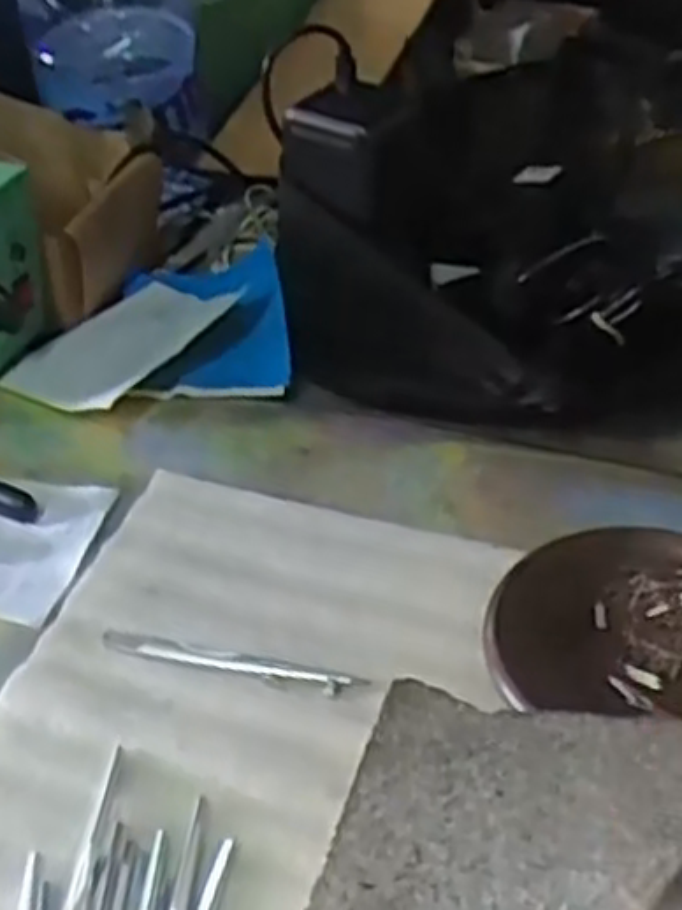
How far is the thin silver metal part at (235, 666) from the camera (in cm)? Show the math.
Edges: (105, 632), (366, 685)
Real size: about 10.4 cm
Size in pixels = sqrt((366 - 105)^2 + (685 - 632)^2) = 266 px
Focal length: about 1200 px
Depth = focal length * real size / size in pixels = 1200 * 10.4 / 266 = 46.9 cm
